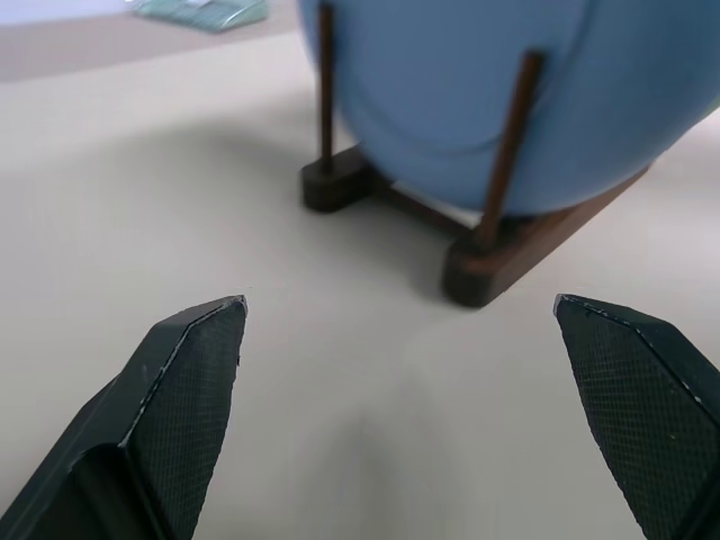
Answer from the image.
How much distance separates the camera from the spot at pixel column 596, row 109? Use a full sentence.
The distance from the camera to the spot at pixel column 596, row 109 is 138 millimeters.

I want to know how far the spot at pixel column 453, row 327 is from the spot at pixel column 494, row 124. Use a full sentence.
A string stretched from the spot at pixel column 453, row 327 to the spot at pixel column 494, row 124 would measure 78 millimeters.

Need the closer of the spot at pixel column 125, row 430 and the spot at pixel column 389, row 507 to the camera. Use a full sentence.
Between the spot at pixel column 389, row 507 and the spot at pixel column 125, row 430, the nearer to the camera turns out to be the spot at pixel column 125, row 430.

What distance separates the spot at pixel column 430, row 441 from the camera? Use a full sentence.
Along the camera's viewing axis, the spot at pixel column 430, row 441 is 136 millimeters out.

Am I right that the spot at pixel column 453, row 327 is closer to the camera than the spot at pixel column 608, row 150, or not? (yes/no)
no

